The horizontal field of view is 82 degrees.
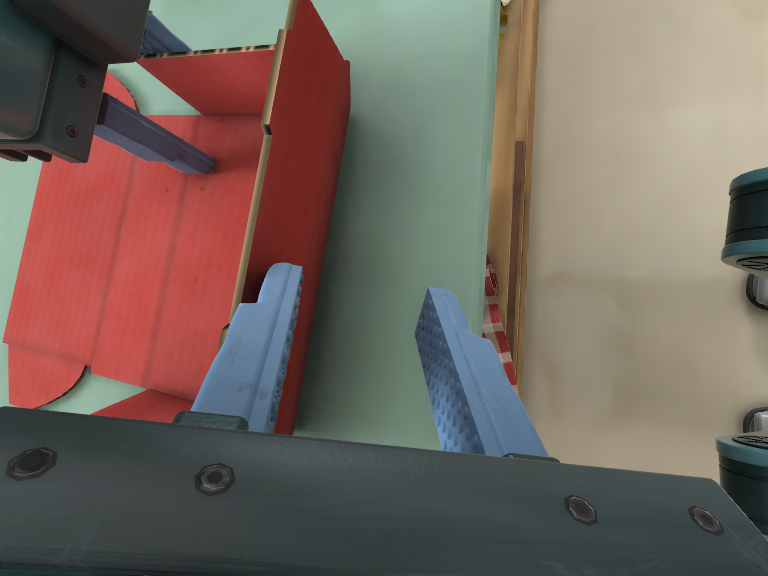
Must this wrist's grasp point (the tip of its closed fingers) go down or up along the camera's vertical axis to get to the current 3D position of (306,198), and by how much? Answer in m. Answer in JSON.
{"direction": "up", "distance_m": 0.039}

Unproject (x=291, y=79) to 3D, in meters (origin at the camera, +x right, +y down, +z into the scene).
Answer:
(-0.030, -0.068, 0.144)

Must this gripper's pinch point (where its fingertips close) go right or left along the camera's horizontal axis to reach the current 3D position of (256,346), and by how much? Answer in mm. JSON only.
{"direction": "left", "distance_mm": 21}

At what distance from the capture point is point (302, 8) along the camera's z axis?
0.473 feet

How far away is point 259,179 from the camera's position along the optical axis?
137 mm

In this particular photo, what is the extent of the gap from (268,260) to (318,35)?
0.08 metres

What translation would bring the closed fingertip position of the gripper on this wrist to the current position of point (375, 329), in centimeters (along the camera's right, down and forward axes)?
(0.4, 1.6, 6.9)

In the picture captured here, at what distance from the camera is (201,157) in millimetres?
256

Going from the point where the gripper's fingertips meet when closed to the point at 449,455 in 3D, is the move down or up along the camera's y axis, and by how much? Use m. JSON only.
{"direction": "down", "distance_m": 0.021}

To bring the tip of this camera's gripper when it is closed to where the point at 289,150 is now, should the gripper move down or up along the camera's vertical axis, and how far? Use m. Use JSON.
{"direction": "up", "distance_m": 0.052}

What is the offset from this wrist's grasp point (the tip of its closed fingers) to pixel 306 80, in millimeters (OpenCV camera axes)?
(-19, -78, 2)

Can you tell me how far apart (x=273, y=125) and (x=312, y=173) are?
0.112ft

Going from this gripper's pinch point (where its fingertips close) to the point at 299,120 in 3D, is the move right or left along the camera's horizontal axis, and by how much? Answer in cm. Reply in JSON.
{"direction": "left", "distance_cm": 2.2}

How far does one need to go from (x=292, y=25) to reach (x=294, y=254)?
7.6 cm

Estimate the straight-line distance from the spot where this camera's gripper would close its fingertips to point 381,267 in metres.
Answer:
0.07

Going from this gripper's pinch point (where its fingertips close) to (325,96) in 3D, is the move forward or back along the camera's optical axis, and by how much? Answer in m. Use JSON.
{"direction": "forward", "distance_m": 0.019}

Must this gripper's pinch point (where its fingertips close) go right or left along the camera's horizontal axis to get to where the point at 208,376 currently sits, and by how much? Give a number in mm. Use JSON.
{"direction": "left", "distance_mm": 28}

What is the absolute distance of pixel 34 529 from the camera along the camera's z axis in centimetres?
4.5

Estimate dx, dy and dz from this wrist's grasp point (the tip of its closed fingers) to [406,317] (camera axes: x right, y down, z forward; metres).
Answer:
(0.019, 0.010, 0.065)

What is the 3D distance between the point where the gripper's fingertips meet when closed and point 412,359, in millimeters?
71
